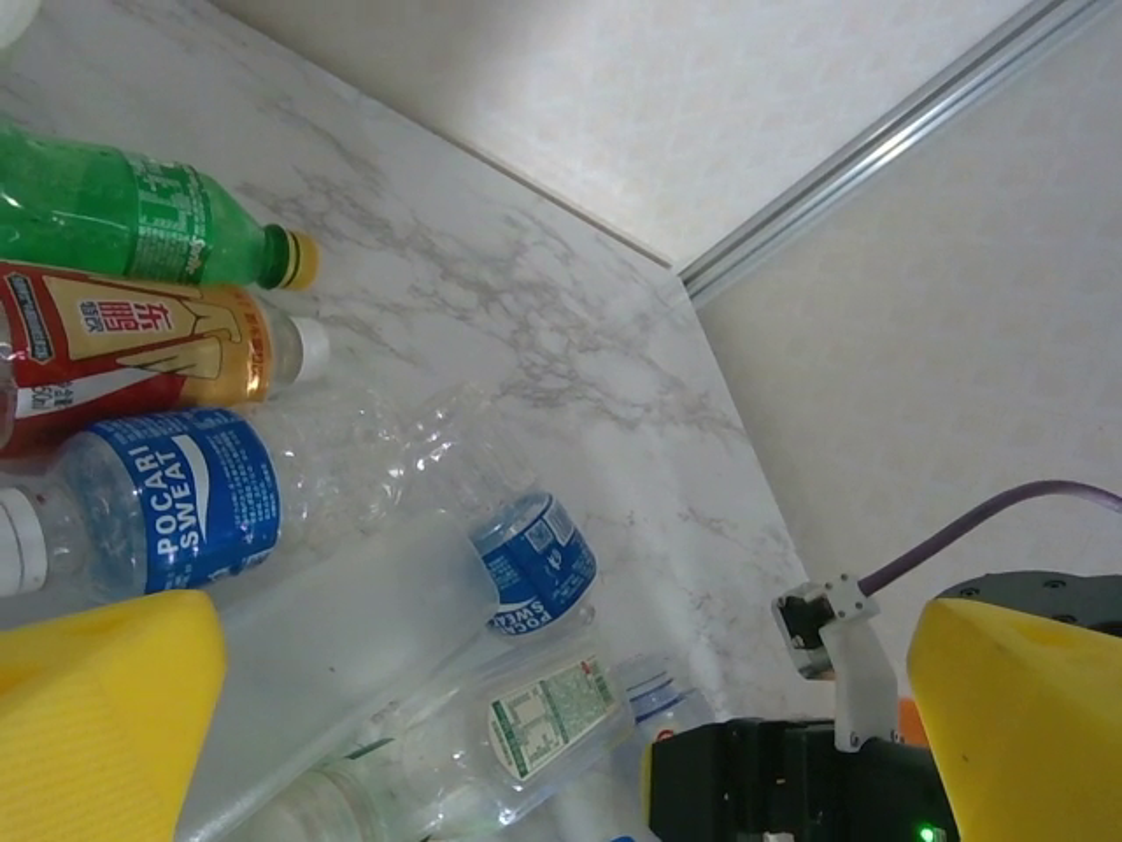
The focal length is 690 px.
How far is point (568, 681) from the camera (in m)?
0.297
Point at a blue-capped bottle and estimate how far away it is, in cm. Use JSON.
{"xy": [504, 534], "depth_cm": 32.8}
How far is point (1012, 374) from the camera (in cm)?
63.6
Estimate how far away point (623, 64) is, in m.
0.589
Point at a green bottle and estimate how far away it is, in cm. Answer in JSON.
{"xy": [83, 206], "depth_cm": 24.9}
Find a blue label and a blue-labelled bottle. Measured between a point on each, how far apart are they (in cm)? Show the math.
Blue label: pixel (200, 469), depth: about 22.1 cm
Blue-labelled bottle: pixel (162, 500), depth: about 20.9 cm
Difference across the image: about 1.1 cm
Depth difference = 22.1 - 20.9 = 1.2 cm
Distance = sqrt(difference across the image^2 + depth difference^2) = sqrt(1.1^2 + 1.2^2) = 1.6 cm
